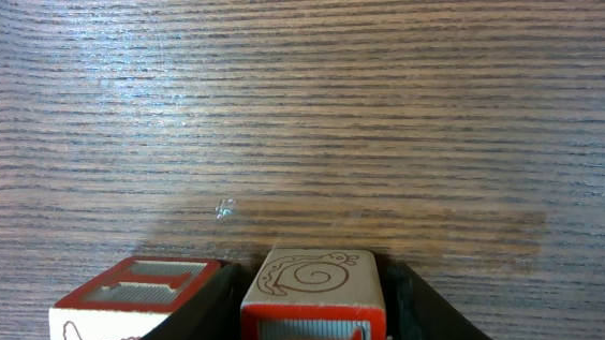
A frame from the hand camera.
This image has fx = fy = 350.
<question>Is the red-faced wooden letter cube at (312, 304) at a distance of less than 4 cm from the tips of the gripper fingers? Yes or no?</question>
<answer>Yes.</answer>
